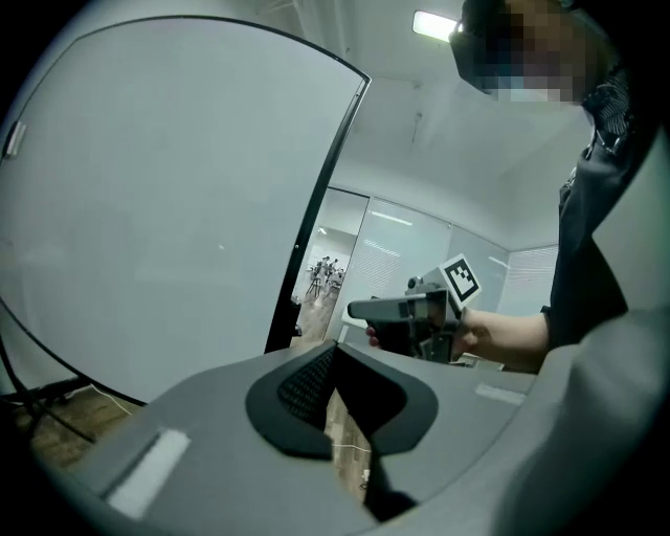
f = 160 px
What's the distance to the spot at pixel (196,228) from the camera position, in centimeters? 19.4 centimeters
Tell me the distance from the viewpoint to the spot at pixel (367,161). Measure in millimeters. 2184 millimeters
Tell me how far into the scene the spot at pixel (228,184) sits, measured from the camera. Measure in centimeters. 20.6 centimeters
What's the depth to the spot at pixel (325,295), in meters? 2.585 meters
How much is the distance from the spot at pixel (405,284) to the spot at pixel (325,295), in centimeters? 127.7 centimeters
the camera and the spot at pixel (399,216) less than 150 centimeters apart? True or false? False
